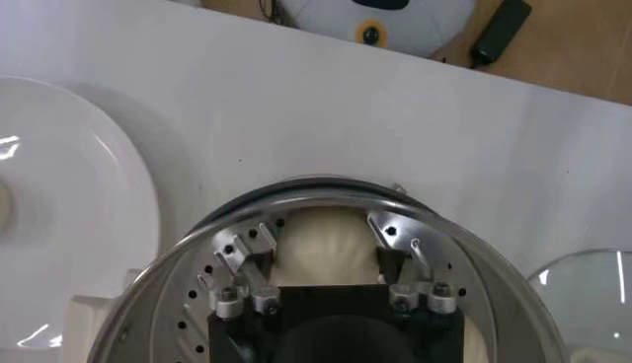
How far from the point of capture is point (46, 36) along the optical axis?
1.200 feet

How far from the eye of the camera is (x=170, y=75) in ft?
1.23

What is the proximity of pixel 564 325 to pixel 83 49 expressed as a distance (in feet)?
2.23

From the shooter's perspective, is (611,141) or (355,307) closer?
(355,307)

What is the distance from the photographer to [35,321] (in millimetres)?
400

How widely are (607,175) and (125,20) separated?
0.60 metres

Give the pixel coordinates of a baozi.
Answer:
(326, 264)

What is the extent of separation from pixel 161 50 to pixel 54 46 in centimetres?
12.1

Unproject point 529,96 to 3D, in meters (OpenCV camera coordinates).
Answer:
(0.250, -0.108, 0.381)

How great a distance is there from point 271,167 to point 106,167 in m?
0.19

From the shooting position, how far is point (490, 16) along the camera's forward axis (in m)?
1.10

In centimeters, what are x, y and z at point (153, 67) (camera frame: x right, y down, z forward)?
(-19.0, -13.8, 37.3)

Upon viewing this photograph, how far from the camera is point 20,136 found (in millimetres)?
374

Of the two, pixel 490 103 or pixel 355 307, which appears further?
pixel 490 103

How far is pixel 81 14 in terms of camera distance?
36.3cm

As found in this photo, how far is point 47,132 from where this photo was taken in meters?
0.37

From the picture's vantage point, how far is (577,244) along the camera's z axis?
408 mm

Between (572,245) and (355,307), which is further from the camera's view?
(572,245)
